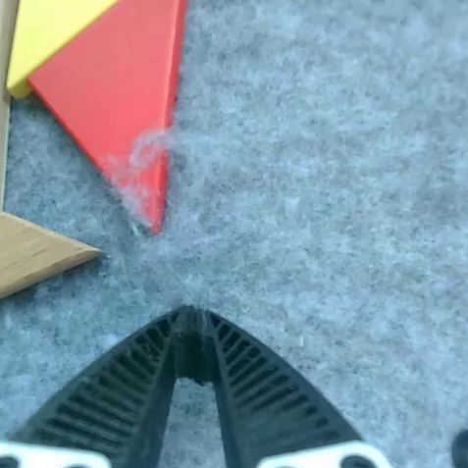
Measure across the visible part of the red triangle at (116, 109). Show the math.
True size ≈ 4.1 cm
Opposite edges: (45, 102), (171, 116)
Size in pixels = √((171 − 45)² + (116 − 102)²) = 127 px
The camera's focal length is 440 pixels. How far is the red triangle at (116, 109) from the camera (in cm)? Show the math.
Depth = focal length × true size / size in pixels = 440 × 4.1 / 127 = 14.2 cm
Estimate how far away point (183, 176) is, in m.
0.142
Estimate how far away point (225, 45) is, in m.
0.149
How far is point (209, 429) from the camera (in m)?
0.130
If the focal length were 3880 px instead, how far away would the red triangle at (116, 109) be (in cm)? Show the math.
Depth = focal length × true size / size in pixels = 3880 × 4.1 / 127 = 125.3 cm
